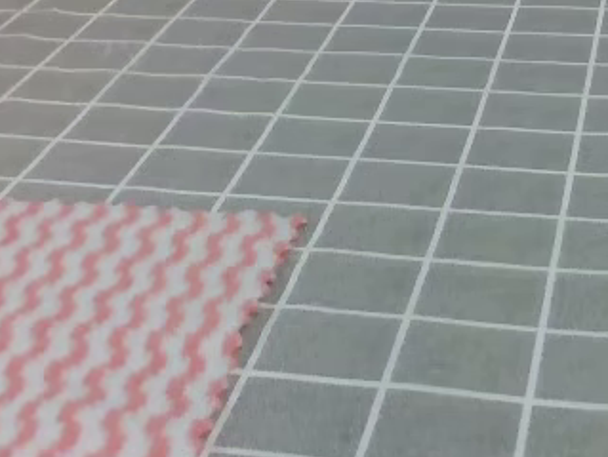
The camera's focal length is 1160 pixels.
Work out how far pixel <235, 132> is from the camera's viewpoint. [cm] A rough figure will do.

55 cm

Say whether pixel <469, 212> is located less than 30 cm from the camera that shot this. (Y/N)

N

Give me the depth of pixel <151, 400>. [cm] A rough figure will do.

38 cm

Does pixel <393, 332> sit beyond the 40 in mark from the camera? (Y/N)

N

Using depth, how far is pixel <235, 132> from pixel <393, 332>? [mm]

181 mm

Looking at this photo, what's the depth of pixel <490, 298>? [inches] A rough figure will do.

16 in

